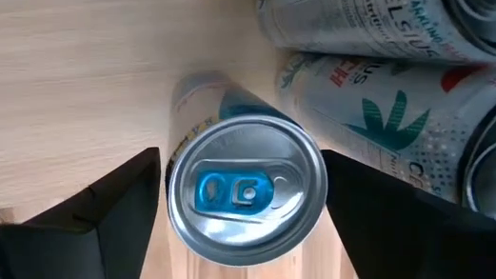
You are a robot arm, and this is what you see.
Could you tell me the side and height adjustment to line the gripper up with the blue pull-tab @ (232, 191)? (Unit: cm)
left by 0.6 cm, down by 0.2 cm
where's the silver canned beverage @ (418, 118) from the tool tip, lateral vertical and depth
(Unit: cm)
right by 5.2 cm, up by 1.9 cm, back by 0.7 cm
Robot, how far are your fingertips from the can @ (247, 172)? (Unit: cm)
1.5 cm
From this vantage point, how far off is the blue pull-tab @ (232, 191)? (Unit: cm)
9.5 cm
